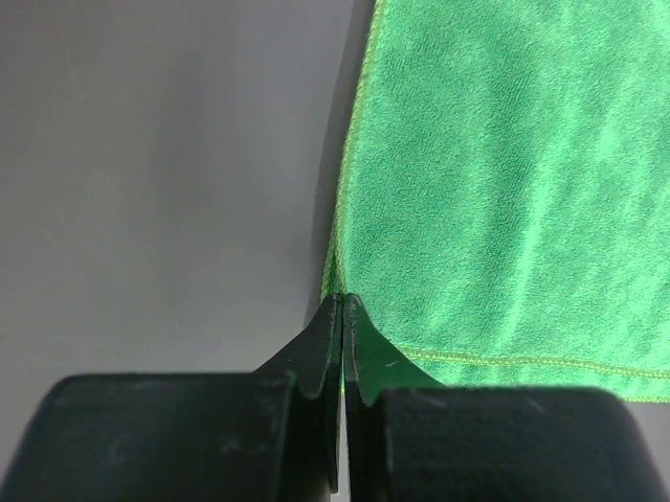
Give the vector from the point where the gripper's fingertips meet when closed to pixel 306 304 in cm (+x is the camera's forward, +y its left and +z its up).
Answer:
(1.4, 1.5, -0.2)

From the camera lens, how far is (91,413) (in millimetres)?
33

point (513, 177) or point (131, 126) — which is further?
point (513, 177)

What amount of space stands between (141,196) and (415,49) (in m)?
0.106

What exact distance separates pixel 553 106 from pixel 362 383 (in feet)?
0.470

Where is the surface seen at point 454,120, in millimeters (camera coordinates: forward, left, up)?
(152, -43, 49)

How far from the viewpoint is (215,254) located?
0.487 feet

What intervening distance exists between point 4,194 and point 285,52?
0.099 metres

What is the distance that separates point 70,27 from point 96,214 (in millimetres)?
56

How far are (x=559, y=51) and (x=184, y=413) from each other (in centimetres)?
17.8

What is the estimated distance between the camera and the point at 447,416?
3.2 centimetres

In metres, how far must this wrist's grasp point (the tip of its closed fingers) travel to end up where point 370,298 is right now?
0.020

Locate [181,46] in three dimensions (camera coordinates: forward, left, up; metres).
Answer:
(0.126, 0.050, 0.064)

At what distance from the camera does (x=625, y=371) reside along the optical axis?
21.4cm

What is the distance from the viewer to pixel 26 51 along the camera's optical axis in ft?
0.386

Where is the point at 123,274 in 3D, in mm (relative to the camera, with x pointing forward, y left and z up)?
(143, 76, -8)

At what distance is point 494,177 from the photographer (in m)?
0.163

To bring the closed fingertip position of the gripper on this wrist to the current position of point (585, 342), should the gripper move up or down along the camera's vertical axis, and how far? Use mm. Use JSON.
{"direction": "down", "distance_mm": 26}

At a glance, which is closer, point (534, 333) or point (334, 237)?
point (334, 237)

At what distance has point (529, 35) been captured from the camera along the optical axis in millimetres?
149

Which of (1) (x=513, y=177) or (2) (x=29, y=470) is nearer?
(2) (x=29, y=470)

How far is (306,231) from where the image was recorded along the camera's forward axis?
15.4 centimetres

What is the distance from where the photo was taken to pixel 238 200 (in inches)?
5.69

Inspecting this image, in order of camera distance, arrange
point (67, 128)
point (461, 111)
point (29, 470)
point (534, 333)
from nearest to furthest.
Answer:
point (29, 470) < point (67, 128) < point (461, 111) < point (534, 333)

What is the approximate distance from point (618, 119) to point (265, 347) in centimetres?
17.3

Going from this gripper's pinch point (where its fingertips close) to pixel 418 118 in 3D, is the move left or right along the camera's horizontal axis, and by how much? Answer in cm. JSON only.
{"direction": "right", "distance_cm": 2.7}

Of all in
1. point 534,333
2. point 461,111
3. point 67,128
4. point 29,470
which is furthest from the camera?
point 534,333
